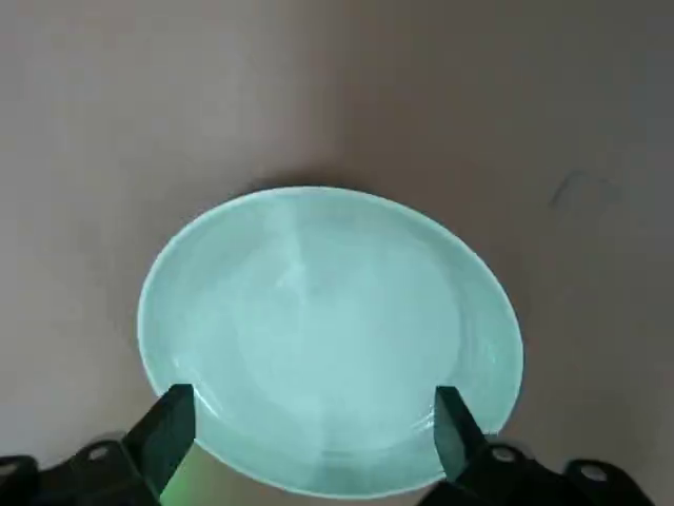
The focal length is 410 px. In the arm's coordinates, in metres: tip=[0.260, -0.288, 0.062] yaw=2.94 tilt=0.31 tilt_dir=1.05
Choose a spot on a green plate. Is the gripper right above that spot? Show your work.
Green plate: pixel (329, 337)
Spot straight below the gripper: (337, 304)
Gap right in the image ≈ -0.005 m
Gap up in the image ≈ -0.021 m
Image right, in the arm's axes = (cos(yaw), sin(yaw)) = (cos(2.94), sin(2.94)) = (-0.980, 0.200)
Image up, in the arm's axes = (-sin(yaw), cos(yaw)) = (-0.200, -0.980)
Move = gap right · image right + gap up · image up = -0.005 · (-0.980, 0.200) + (-0.021) · (-0.200, -0.980) = (0.009, 0.020) m
Target = tip + move = (0.260, -0.288) + (0.009, 0.020) = (0.269, -0.268) m
Distance to move = √(0.009² + 0.020²) = 0.022 m
Lined up (within 0.02 m)? 0.022 ≥ 0.02, so no
